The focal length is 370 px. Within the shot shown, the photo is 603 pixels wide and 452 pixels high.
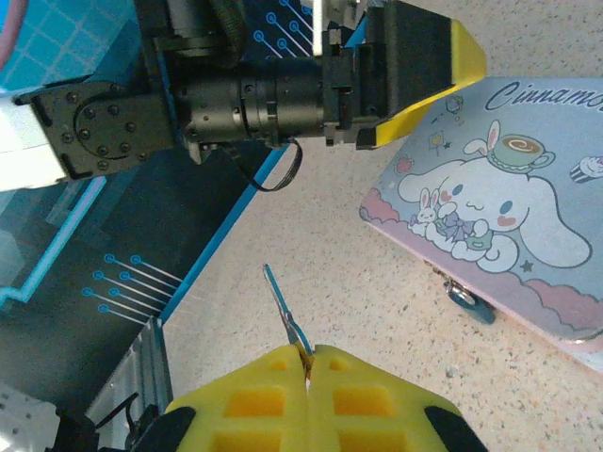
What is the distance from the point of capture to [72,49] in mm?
533

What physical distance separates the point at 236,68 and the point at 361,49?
0.081 metres

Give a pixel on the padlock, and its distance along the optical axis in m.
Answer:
[464,299], 0.232 m

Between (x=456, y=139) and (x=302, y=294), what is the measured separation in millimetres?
233

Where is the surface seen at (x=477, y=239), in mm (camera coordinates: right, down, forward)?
(94, 5, 197)

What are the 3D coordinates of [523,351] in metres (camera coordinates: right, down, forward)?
(0.135, 0.075, 0.223)

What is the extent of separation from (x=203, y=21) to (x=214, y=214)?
51.1 centimetres

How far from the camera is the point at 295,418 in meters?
0.060

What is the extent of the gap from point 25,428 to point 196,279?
1.062 feet

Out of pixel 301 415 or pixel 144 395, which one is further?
pixel 144 395

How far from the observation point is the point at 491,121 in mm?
229

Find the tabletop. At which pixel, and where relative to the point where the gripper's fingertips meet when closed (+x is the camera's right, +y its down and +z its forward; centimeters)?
(311, 235), offset (0.9, -2.7, 35.8)

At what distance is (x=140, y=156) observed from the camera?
0.777 feet

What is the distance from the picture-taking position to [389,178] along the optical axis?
276 millimetres

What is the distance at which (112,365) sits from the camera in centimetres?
71.1

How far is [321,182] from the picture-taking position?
0.494 m

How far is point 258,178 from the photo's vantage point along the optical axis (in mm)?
686

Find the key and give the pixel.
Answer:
(282, 311)

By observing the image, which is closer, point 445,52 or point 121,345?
point 445,52
